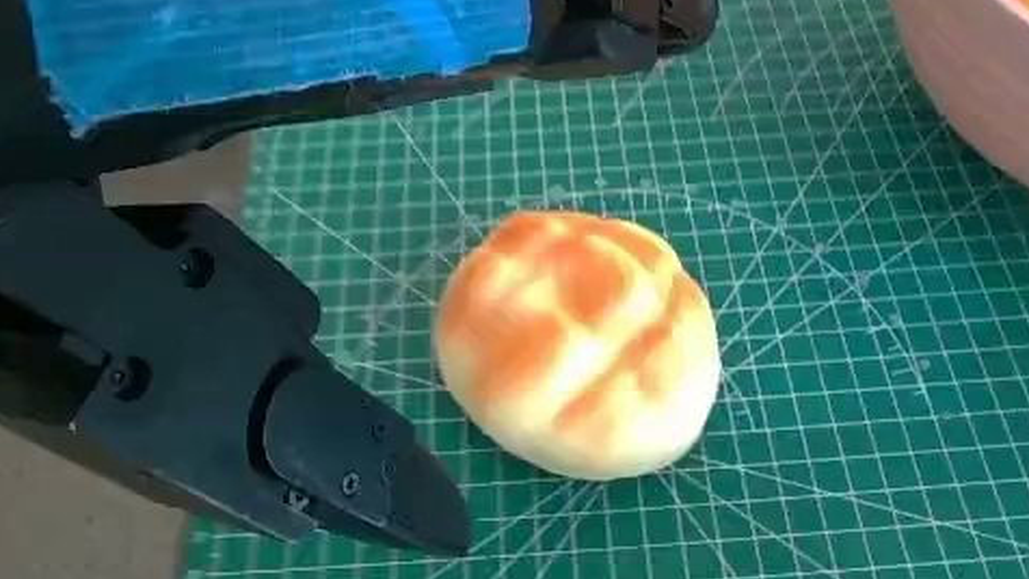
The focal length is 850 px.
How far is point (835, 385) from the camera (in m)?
0.25
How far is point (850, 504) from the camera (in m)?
0.23
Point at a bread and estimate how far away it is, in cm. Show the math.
Position in the image: (573, 340)
Endpoints: (438, 321), (721, 371)
Span in pixels = sqrt((721 - 438)^2 + (371 - 321)^2) = 287 px
Physical span: about 7.5 cm
Distance from the camera = focal length * physical span / span in pixels = 850 * 7.5 / 287 = 22.2 cm
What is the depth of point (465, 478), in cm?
23.6
